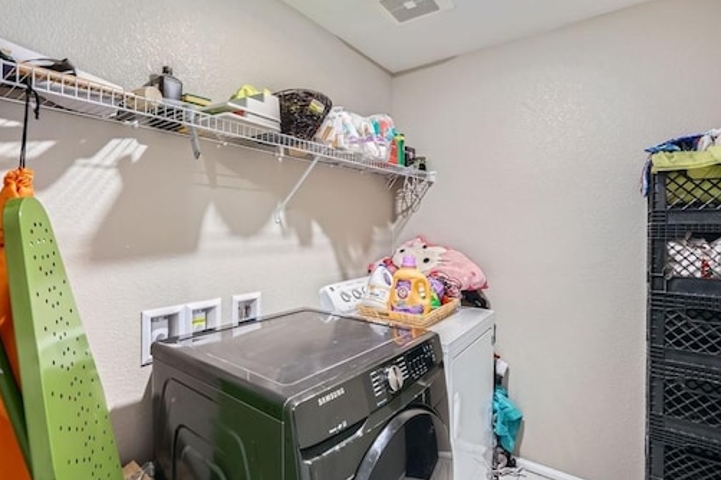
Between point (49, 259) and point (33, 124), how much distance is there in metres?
0.55

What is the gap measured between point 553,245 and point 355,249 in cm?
112

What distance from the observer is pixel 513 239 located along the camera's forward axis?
2185 millimetres

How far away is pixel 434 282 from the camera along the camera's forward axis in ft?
6.64

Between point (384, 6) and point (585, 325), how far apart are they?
1938 mm

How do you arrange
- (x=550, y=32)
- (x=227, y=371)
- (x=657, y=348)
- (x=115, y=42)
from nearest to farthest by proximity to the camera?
(x=227, y=371), (x=115, y=42), (x=657, y=348), (x=550, y=32)

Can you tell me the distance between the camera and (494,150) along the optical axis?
222 centimetres

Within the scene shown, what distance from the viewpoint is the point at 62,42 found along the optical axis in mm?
1109

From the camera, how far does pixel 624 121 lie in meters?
1.85

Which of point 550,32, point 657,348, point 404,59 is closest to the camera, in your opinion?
point 657,348

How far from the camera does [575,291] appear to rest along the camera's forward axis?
201 centimetres

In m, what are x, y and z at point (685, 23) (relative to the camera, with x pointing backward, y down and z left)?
(-1.71, -1.02, -1.54)

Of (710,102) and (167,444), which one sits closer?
(167,444)

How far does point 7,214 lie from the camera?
2.30 ft

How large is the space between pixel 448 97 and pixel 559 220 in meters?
1.03

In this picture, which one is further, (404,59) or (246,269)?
(404,59)

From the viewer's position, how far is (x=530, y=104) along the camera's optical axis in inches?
82.5

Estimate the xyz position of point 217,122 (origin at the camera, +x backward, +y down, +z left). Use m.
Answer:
(-1.32, -0.42, 0.51)

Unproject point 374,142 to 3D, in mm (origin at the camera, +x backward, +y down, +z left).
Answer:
(-1834, -483, -69)

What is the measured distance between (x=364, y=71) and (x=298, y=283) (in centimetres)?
141

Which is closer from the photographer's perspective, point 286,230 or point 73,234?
point 73,234

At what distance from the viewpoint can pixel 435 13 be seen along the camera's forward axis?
1.87 m

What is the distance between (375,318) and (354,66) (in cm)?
151
